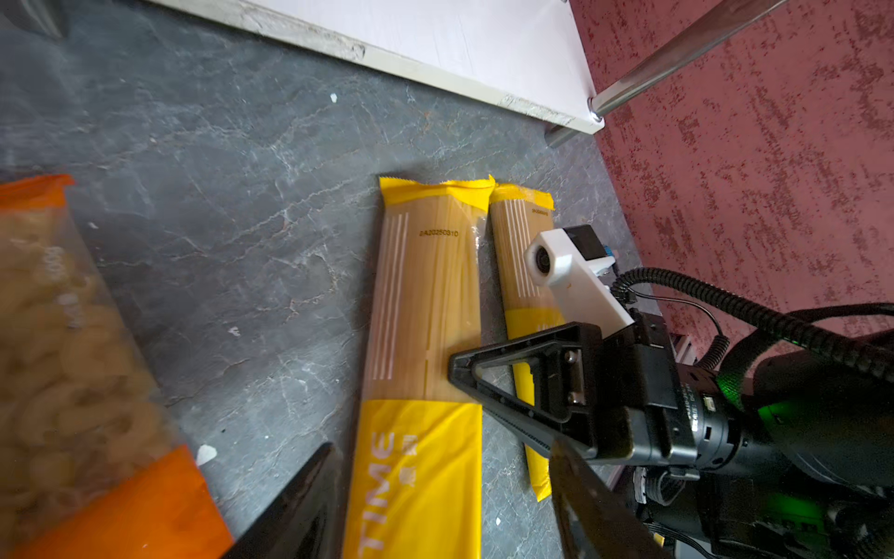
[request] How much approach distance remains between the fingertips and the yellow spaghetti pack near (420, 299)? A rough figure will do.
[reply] About 0.11 meters.
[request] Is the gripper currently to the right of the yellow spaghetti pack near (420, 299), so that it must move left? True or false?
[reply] True.
